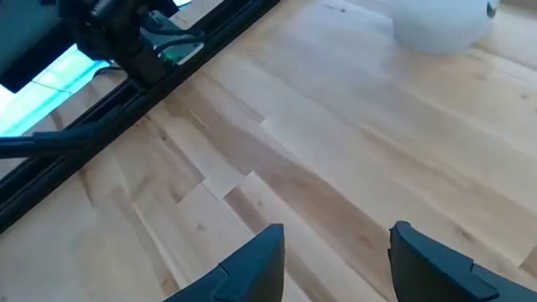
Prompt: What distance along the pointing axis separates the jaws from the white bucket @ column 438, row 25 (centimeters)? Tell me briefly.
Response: 27.9 cm or so.

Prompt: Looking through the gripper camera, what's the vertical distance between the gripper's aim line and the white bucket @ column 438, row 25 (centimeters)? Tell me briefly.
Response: Should be 8.9 cm up.

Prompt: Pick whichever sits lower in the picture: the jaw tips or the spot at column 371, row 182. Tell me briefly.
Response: In the picture, the jaw tips appear lower than the spot at column 371, row 182.

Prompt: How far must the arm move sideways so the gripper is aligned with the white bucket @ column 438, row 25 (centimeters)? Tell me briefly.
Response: Around 12.3 cm to the right.

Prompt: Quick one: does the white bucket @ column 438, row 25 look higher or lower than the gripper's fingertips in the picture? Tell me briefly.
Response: In the picture, the white bucket @ column 438, row 25 appears higher than the gripper's fingertips.

